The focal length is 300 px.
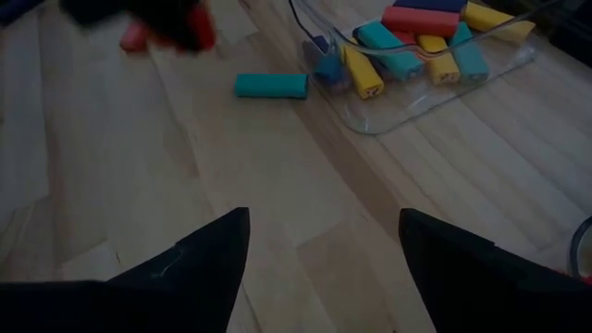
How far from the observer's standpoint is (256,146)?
0.291m

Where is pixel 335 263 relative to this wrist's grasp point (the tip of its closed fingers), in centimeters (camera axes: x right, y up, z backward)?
(1.7, -5.4, -11.9)

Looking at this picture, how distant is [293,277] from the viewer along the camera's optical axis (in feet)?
0.741

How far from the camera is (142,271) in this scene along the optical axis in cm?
6.2

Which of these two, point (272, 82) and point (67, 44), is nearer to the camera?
point (272, 82)

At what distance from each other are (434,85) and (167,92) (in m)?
0.290

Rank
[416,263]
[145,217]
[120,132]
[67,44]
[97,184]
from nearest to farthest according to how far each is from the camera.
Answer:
[416,263]
[145,217]
[97,184]
[120,132]
[67,44]

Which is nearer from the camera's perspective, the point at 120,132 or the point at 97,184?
the point at 97,184

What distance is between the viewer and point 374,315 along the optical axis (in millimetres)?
207

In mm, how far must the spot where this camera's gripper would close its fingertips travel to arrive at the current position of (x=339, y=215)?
141

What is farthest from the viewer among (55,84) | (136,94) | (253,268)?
(55,84)

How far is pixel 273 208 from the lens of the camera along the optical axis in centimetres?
25.6

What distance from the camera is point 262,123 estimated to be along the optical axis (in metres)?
0.305

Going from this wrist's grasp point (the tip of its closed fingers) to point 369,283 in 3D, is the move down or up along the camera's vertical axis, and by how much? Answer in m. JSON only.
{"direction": "down", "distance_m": 0.066}

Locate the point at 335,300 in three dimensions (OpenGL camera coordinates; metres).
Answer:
(0.026, -0.095, -0.215)

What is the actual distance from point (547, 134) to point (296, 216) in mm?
233

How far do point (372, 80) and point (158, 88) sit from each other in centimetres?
24.1

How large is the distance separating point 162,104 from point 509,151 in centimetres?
34.7

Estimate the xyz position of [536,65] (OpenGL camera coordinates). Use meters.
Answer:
(0.243, 0.105, -0.303)

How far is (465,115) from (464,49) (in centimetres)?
7.3

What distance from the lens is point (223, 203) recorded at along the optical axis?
0.264 metres

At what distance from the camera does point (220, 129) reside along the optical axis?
0.307 meters

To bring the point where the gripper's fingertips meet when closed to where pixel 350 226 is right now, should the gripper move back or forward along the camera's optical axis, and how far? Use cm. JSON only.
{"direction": "forward", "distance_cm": 13.2}

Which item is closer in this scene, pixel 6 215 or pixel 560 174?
pixel 560 174

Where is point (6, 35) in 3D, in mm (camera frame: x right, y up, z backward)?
(-431, 195, -440)

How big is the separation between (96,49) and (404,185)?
1.399ft

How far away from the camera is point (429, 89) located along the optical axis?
0.302 metres
